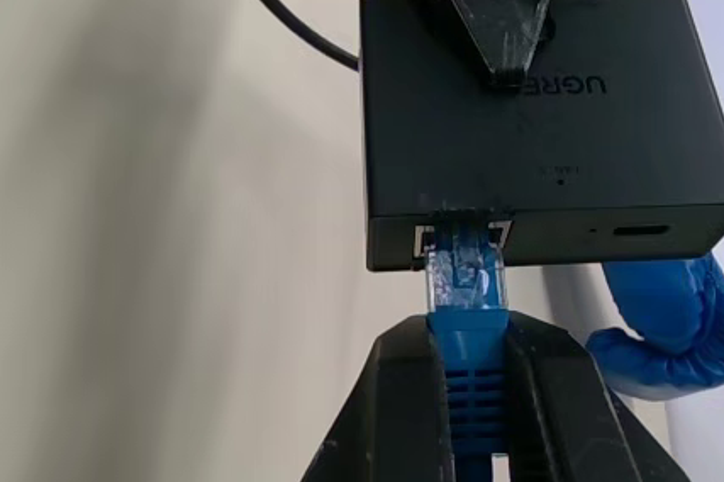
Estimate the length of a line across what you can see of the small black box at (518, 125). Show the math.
Real size ≈ 6.0 cm
Edge pixels: (365, 130), (723, 119)
Size in the image = sqrt((723 - 365)^2 + (130 - 119)^2) = 358 px
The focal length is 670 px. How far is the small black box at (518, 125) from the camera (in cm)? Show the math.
Depth = focal length * real size / size in the image = 670 * 6.0 / 358 = 11.2 cm
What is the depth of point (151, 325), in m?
0.224
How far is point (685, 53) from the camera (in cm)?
11.8
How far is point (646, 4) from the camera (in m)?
0.121
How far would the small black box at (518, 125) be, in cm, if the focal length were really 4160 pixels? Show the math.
Depth = focal length * real size / size in the image = 4160 * 6.0 / 358 = 69.7 cm
